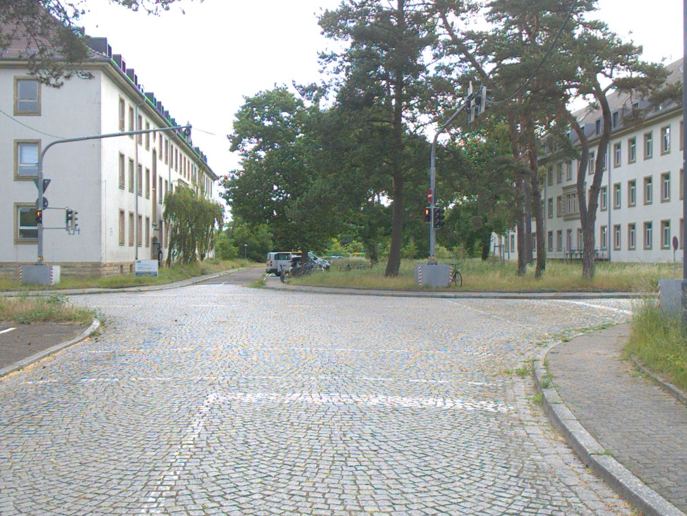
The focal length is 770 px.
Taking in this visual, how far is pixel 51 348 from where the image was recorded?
12.5 metres

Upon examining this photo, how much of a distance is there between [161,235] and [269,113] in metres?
16.9

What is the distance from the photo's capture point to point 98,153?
144 ft

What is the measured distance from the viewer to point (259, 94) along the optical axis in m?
56.0

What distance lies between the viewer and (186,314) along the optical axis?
19.5 metres

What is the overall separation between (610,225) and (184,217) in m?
38.2

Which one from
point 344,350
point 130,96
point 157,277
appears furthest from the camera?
point 130,96

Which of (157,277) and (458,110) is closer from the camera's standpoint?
(458,110)

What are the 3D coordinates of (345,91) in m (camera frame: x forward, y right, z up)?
(38.04, 0.12, 7.82)

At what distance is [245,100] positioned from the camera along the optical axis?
53694 mm

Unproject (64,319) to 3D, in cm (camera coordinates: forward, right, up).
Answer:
(1624, -595, -124)

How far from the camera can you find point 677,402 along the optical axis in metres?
7.92

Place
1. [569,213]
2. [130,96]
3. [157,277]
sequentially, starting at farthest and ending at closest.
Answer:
1. [569,213]
2. [130,96]
3. [157,277]

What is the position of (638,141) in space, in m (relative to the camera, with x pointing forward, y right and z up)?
(65.32, 24.74, 9.29)

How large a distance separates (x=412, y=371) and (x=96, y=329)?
7.34 m

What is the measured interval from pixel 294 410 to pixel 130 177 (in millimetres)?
47389

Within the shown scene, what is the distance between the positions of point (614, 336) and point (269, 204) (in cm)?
3980

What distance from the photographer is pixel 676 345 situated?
384 inches

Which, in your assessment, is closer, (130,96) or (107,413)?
(107,413)

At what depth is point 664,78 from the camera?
31.4 metres

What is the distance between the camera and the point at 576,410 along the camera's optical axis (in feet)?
24.7

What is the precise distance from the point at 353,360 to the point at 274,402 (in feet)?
11.2
